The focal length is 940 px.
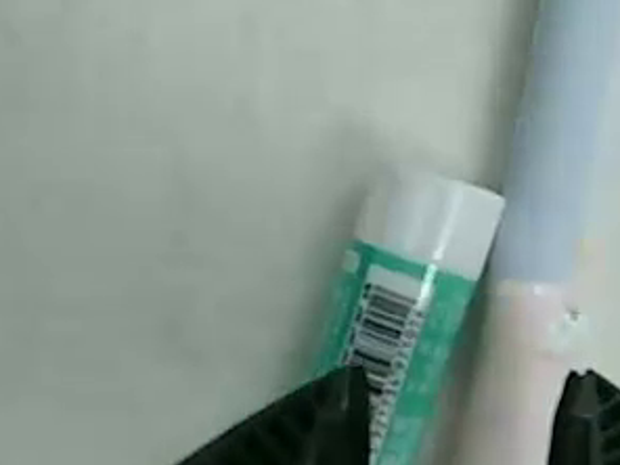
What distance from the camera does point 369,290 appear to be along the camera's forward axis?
0.506 ft

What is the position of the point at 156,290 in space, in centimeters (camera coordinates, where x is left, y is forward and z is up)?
(2.7, 16.9, -1.0)

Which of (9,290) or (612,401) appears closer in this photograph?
(612,401)

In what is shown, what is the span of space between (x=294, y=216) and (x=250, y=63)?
1.07 inches

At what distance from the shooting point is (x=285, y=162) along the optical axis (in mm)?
165

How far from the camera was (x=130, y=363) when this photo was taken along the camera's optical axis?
0.558ft

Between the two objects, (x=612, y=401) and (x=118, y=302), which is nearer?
(x=612, y=401)

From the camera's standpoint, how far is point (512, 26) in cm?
16.2

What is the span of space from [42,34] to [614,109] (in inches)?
3.85

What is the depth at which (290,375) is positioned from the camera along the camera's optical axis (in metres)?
0.17

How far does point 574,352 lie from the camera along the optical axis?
0.16 meters

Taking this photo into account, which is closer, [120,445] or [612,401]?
[612,401]

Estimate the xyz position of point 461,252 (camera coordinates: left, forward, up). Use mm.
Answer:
(-25, 152, -3)

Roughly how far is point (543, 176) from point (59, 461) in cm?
9.8

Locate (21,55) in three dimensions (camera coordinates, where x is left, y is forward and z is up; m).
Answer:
(0.047, 0.163, 0.029)

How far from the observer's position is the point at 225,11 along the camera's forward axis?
0.16m

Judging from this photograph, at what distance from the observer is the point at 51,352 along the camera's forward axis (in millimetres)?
171

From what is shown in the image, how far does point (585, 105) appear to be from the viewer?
0.506ft

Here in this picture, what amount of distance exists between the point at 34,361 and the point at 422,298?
0.228ft

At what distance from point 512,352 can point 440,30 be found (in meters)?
0.06
